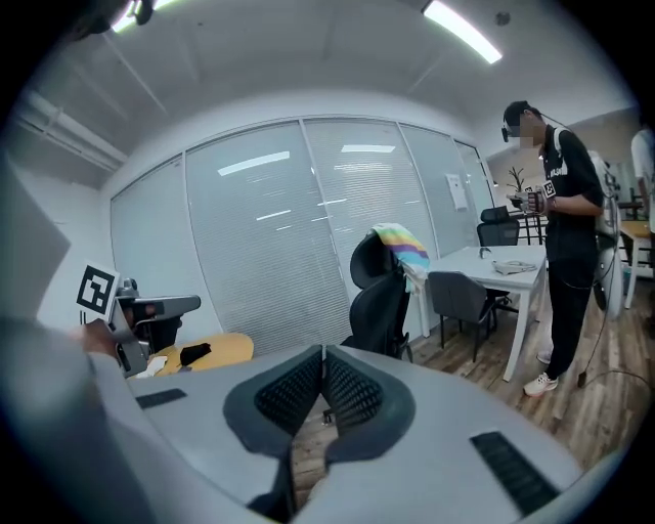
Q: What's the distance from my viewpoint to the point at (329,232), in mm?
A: 1164 mm
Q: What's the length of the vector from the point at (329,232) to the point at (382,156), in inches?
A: 36.7 in
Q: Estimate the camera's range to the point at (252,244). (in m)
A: 1.046 m
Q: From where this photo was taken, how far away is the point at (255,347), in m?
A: 1.080 m
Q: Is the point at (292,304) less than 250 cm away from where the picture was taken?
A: Yes
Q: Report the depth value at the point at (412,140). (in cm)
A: 130.2 cm
